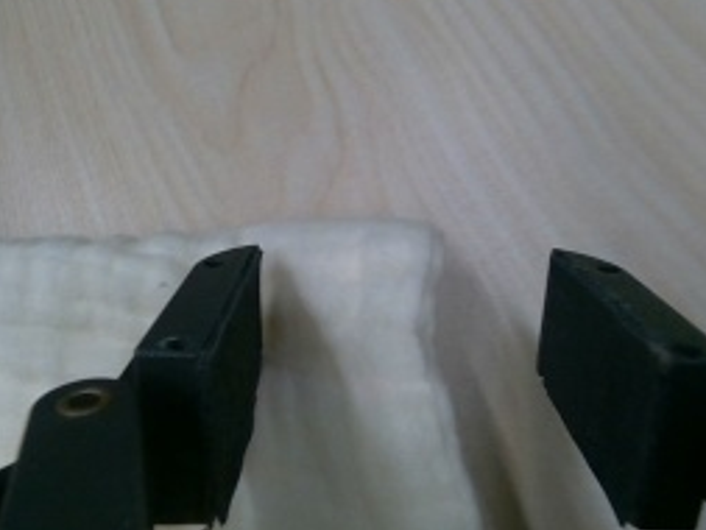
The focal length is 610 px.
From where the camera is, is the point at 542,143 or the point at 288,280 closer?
the point at 288,280

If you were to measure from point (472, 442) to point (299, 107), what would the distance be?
0.082 meters

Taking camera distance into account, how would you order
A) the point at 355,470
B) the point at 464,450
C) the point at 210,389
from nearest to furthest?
the point at 210,389 → the point at 355,470 → the point at 464,450

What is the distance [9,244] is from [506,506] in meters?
0.095

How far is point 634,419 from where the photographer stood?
0.071 meters

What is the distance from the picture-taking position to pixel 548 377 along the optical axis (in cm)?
10.6

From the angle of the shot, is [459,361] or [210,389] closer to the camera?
[210,389]

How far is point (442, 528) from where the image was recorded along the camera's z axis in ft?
0.268

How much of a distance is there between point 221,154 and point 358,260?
0.183 ft

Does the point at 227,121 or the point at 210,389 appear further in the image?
the point at 227,121

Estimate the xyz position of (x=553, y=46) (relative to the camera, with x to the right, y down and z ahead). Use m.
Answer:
(0.047, -0.052, 0.142)

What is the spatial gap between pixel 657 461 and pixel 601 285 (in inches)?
0.90

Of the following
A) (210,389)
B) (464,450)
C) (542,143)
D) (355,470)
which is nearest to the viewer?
(210,389)

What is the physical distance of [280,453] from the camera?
0.089m

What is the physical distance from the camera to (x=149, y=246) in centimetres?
9.8

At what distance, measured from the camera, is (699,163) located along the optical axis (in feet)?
0.420

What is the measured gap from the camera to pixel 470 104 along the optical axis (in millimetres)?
137

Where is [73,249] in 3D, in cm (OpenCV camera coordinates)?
(-4.5, -0.3, 9.8)

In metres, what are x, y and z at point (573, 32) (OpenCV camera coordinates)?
(0.052, -0.056, 0.143)

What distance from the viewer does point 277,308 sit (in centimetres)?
9.7

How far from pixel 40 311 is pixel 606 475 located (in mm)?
85

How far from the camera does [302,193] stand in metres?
0.131

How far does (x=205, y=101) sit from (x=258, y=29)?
0.97 inches
